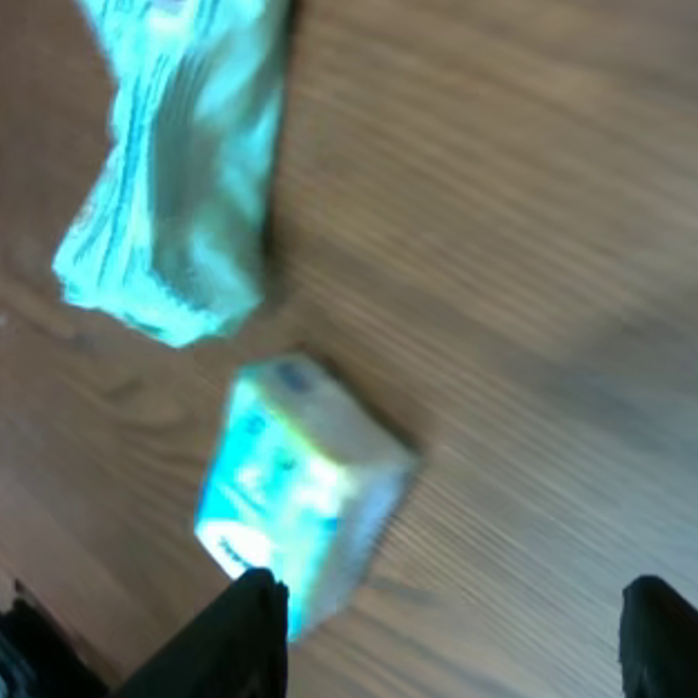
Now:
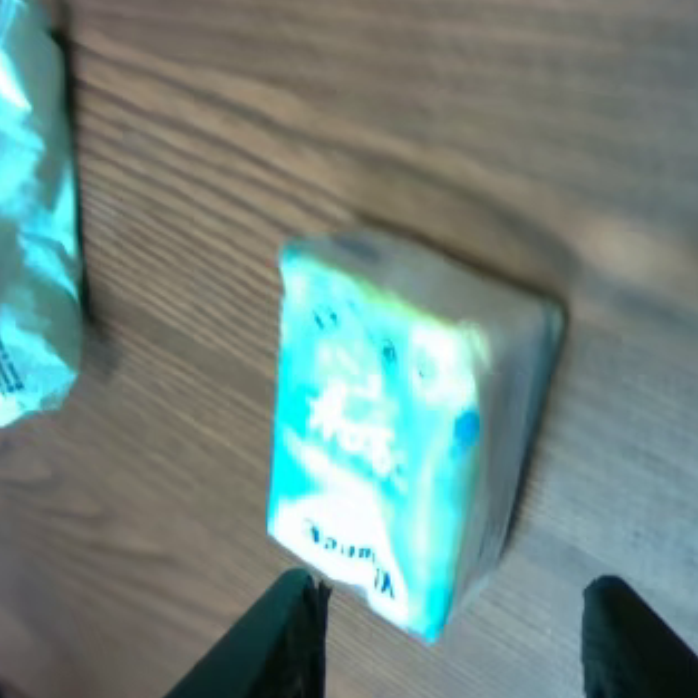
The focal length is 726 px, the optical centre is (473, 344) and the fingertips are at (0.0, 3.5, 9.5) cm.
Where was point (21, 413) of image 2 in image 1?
[199, 336]
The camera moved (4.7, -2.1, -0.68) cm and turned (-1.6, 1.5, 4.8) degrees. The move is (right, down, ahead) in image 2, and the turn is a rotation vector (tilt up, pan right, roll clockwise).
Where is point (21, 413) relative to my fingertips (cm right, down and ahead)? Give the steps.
Match in image 1: (199, 336)
Lens distortion: small
Corrected for the turn = (199, 336) rotated by (1.6, -1.5, -4.8) degrees = (176, 340)
Parallax in x = 176 - 21 = 155 px
Pixels from centre = 176 - 473 = -297 px
Depth = (focal length * move right - pixels from centre * move ahead) / parallax = (726 * 4.7 - (-297) * (-0.68)) / 155 = (3412.2 - 201.96) / 155 = 3210.24 / 155 = 20.7 cm
Right of the camera = (x - centre x) * depth / focal length = (21 - 473) * 20.7 / 726 = -12.9 cm
Down from the camera = (y - centre y) * depth / focal length = (413 - 344) * 20.7 / 726 = 2.0 cm
Offset = (right, down, depth) - fingertips = (-12.9, 2.0, 20.7) - (0.0, 3.5, 9.5) = (-12.9, -1.5, 11.2) cm
If I closed now, would that point be between the fingertips? no
